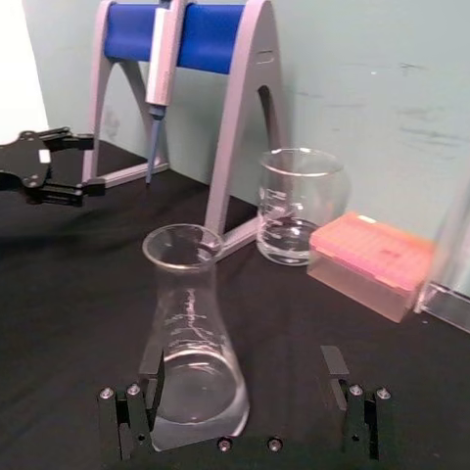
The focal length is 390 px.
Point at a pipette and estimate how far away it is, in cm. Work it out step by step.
Position in the image: (172, 26)
Opposite edges: (147, 88), (171, 93)
Apparent span = √((171 - 147)² + (93 - 88)²) = 25 px
Physical span ≈ 2.8 cm
Distance = focal length · physical span / apparent span = 390 · 2.8 / 25 = 43.7 cm
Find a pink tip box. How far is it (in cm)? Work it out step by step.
Position in the image: (373, 261)
Opposite edges: (311, 237), (421, 285)
Apparent span = √((421 - 311)² + (285 - 237)²) = 120 px
Physical span ≈ 11.6 cm
Distance = focal length · physical span / apparent span = 390 · 11.6 / 120 = 37.7 cm
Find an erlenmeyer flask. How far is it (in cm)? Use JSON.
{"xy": [172, 250], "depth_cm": 22.6}
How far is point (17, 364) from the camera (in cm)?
31.8
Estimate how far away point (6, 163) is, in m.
0.375
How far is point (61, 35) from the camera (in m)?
0.845
